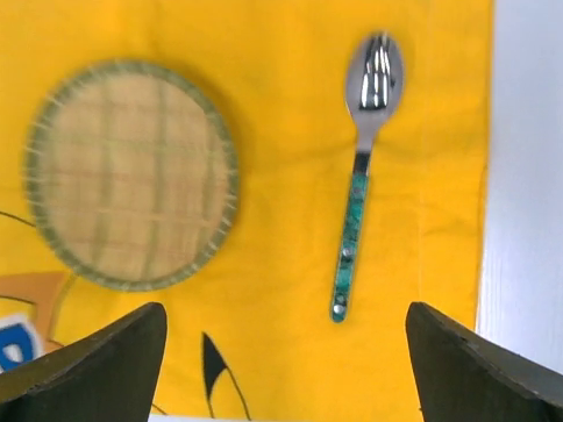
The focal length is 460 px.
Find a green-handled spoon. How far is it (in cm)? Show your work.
Pixel: (375, 71)
Endpoints: (335, 321), (383, 33)
Span in pixels = √((383 − 335)² + (321 − 33)²) = 292 px
Actual span ≈ 21.5 cm
Distance = focal length × actual span / span in pixels = 460 × 21.5 / 292 = 33.9 cm
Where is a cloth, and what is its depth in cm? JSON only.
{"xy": [266, 38], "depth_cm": 34.3}
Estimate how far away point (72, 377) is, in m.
0.086
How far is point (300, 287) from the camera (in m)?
0.366
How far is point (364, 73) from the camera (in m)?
0.323
